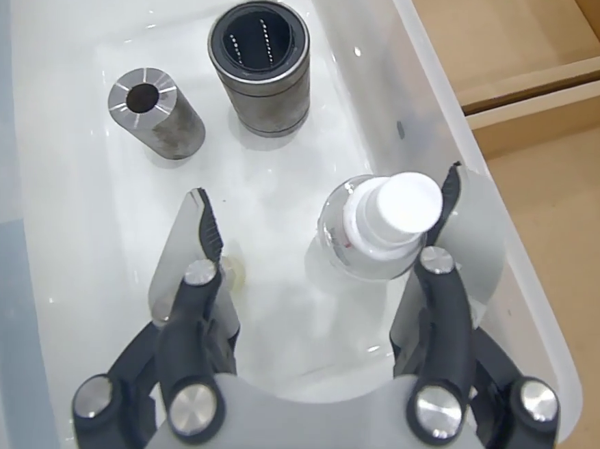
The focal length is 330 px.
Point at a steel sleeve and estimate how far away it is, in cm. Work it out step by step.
Location: (159, 113)
Opposite edges: (139, 139), (178, 88)
Apparent size = √((178 - 139)² + (139 - 88)²) = 64 px
True size ≈ 3.7 cm
Depth = focal length × true size / apparent size = 330 × 3.7 / 64 = 19.1 cm
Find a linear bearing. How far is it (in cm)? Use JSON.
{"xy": [264, 70], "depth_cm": 16.3}
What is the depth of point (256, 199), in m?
0.218
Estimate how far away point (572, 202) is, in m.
0.220
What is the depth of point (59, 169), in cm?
21.5
